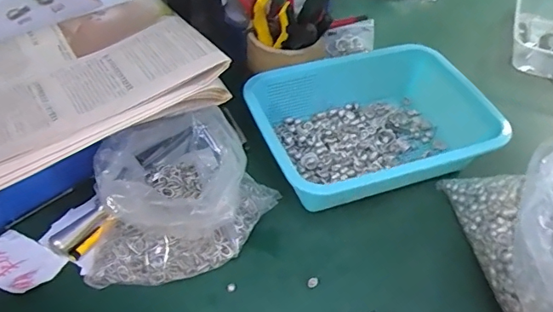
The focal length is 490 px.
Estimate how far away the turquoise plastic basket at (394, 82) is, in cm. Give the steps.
Edges: (271, 152), (482, 92)
Real size ≈ 26.5 cm
Size in the image = √((482 − 271)² + (152 − 92)²) = 219 px
Depth = focal length × real size ÷ size in the image = 490 × 26.5 ÷ 219 = 59.3 cm
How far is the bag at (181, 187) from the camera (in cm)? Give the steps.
Edges: (96, 194), (281, 195)
Real size ≈ 18.7 cm
Size in the image = √((281 − 96)² + (195 − 194)²) = 185 px
Depth = focal length × real size ÷ size in the image = 490 × 18.7 ÷ 185 = 49.5 cm
